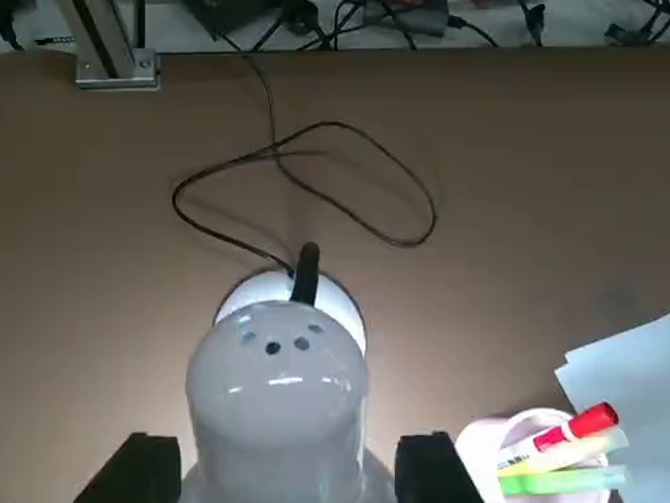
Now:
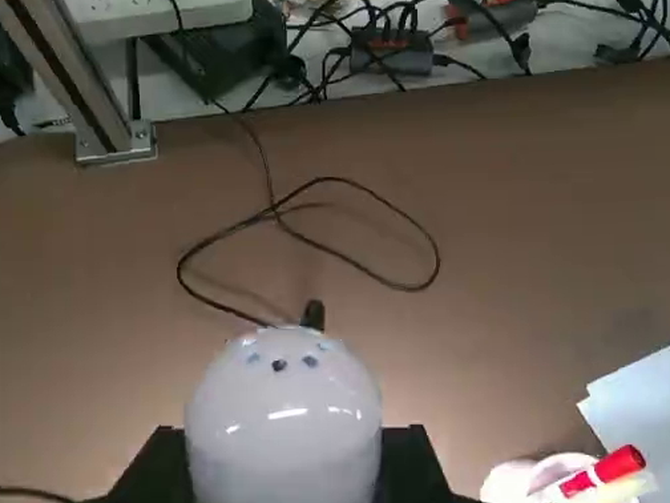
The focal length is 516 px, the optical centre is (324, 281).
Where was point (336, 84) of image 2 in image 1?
[348, 34]
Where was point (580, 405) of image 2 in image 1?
[557, 371]
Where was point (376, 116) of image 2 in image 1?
[386, 70]
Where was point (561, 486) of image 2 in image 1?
[535, 440]
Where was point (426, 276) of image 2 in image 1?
[421, 231]
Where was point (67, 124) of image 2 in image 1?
[68, 43]
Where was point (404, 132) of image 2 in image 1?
[412, 89]
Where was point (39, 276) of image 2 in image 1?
[29, 195]
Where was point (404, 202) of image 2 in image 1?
[406, 158]
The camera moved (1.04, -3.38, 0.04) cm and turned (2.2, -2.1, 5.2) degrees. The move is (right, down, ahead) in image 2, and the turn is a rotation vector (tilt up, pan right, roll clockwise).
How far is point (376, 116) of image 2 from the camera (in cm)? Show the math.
Match in image 1: (386, 70)
Lens distortion: small
Corrected for the turn = (386, 70) rotated by (-2.2, 2.1, -5.2) degrees = (386, 86)
Disparity in y = 86 - 116 = -30 px
Pixels from centre = 86 - 281 = -195 px
Depth = (focal length · move down - pixels from centre · move ahead) / disparity = (516 · (-3.38) - (-195) · 0.04) / (-30) = (-1744.08 - (-7.8)) / (-30) = -1736.28 / (-30) = 57.9 cm
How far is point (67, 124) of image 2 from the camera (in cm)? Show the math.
Match in image 1: (68, 43)
Lens distortion: small
Corrected for the turn = (68, 43) rotated by (-2.2, 2.1, -5.2) degrees = (76, 93)
Disparity in y = 93 - 124 = -31 px
Pixels from centre = 93 - 281 = -188 px
Depth = (focal length · move down - pixels from centre · move ahead) / disparity = (516 · (-3.38) - (-188) · 0.04) / (-31) = (-1744.08 - (-7.52)) / (-31) = -1736.56 / (-31) = 56.0 cm
